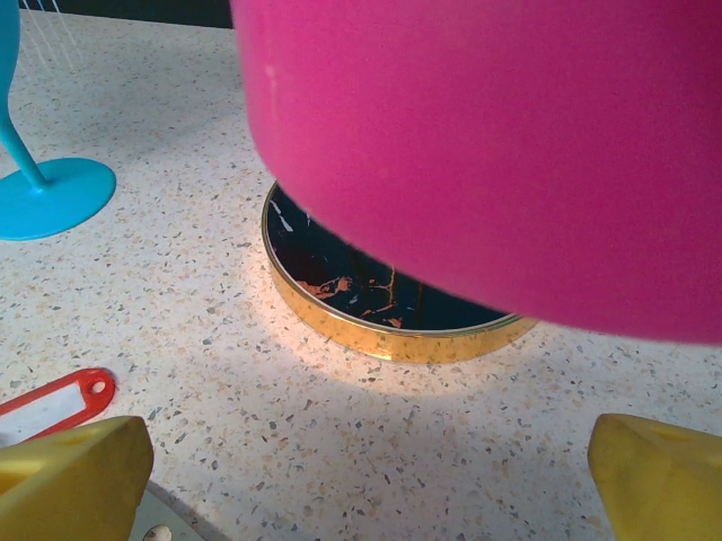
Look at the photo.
Input: Would the spot at pixel column 331, row 469 be more than 22 centimetres from the camera in this shot? Write 1 for yes and 0 for no.
Output: 0
Input: How distant is the spot at pixel column 331, row 469 from the spot at pixel column 301, row 244 in centimetres?
Output: Best guess: 9.9 centimetres.
Input: Which object lies further away from the lens, the spot at pixel column 301, row 244 or the spot at pixel column 331, row 438?
Output: That would be the spot at pixel column 301, row 244.
